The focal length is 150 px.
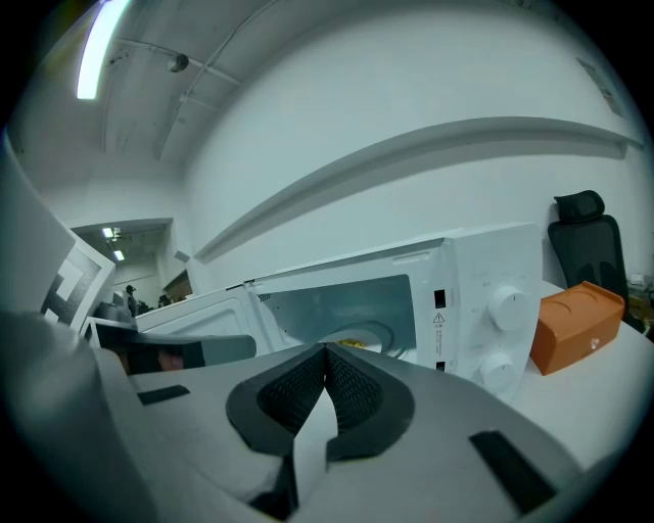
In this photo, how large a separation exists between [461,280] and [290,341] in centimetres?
37.9

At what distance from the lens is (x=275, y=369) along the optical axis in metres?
0.069

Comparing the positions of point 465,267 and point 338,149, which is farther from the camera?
point 338,149

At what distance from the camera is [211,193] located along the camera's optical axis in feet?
4.367

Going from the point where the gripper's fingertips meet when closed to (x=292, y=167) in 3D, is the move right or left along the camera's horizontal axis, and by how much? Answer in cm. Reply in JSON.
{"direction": "left", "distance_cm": 20.6}

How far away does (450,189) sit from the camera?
62.1cm

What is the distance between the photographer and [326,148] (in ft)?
2.379

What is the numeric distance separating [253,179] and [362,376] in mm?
1295

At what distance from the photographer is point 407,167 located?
69.6 cm

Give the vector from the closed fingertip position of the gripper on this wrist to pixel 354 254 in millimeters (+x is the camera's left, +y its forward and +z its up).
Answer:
(-40, 83, 66)

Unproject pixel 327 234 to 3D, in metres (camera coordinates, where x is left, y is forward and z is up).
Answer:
(0.001, 0.973, 0.196)

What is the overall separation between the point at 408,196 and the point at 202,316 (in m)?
0.936

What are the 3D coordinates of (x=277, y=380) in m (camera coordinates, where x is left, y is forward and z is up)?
(0.023, 0.061, -0.054)

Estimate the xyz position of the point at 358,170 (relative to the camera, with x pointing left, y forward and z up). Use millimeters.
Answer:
(-179, 815, 559)

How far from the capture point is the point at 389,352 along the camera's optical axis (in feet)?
0.890

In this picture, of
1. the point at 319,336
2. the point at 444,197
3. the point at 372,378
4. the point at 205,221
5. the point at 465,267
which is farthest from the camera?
the point at 205,221

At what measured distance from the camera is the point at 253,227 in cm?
127.2

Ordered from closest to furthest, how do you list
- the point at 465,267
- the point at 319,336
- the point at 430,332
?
the point at 465,267, the point at 430,332, the point at 319,336

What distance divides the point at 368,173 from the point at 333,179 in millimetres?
218

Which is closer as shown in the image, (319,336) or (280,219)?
(319,336)

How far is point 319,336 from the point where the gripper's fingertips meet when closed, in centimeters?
33.5

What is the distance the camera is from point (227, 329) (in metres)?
0.249

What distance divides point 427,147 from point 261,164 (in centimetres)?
106.9

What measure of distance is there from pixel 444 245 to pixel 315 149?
90.7 centimetres

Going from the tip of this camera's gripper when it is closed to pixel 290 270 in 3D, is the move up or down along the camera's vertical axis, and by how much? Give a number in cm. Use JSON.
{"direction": "up", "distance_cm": 4.5}

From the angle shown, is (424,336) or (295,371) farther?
(424,336)

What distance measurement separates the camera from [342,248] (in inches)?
37.10
